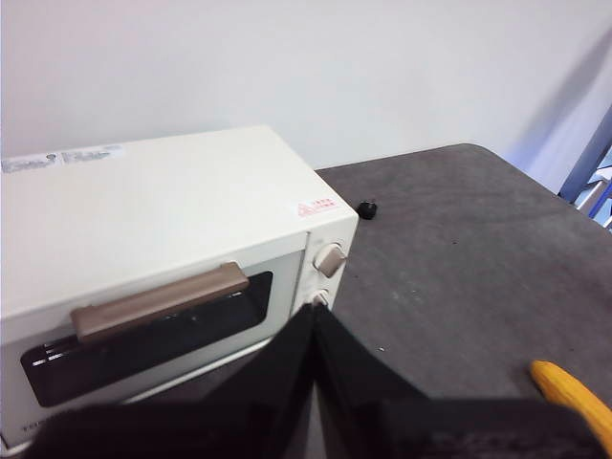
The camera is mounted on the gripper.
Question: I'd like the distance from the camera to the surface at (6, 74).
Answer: 53.0 cm

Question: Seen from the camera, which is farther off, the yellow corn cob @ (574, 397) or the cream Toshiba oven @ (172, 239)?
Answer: the yellow corn cob

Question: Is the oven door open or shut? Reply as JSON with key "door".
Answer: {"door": "shut"}

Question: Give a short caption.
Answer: White toaster oven on a dark tabletop

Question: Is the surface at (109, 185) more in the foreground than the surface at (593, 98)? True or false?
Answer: true

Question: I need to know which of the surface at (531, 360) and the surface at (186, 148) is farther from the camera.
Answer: the surface at (531, 360)

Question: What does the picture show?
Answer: A white toaster oven with a brown handle sits on a dark surface against a pale wall, with a yellow object at the lower right and a dark gripper in the foreground.

